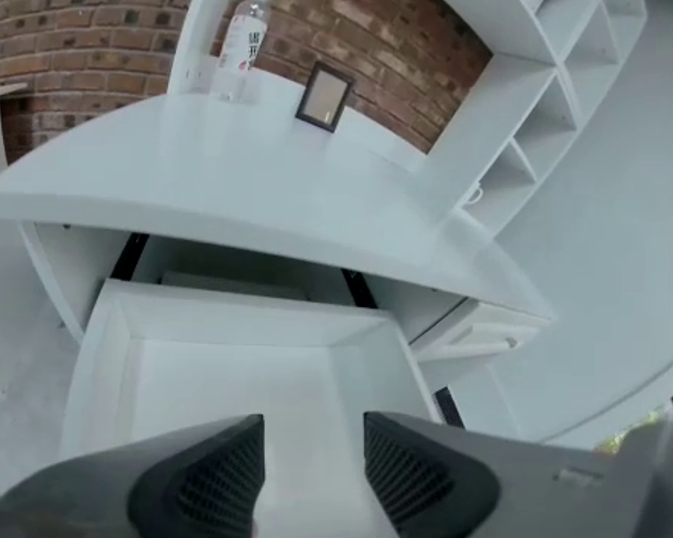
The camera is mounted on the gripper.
Determine whether pixel (124,167) is positioned farther from the camera than pixel (406,384). (yes/no) no
I'd like the distance from the camera to the open drawer seen at (257,376). 22.7 cm
Tell me how far into the scene pixel (187,234) sits, measured from the camera. 9.6 cm
What is the depth value of pixel (268,450)? 17.8 cm
How far is the open drawer seen at (257,376) located from pixel (268,450)? 7.9 cm
Range to pixel (309,382)? 25.5 cm
At what distance from the camera does pixel (323,418) appear? 23.1 cm
How far away from the viewer does pixel (309,144) sit? 33.1 cm
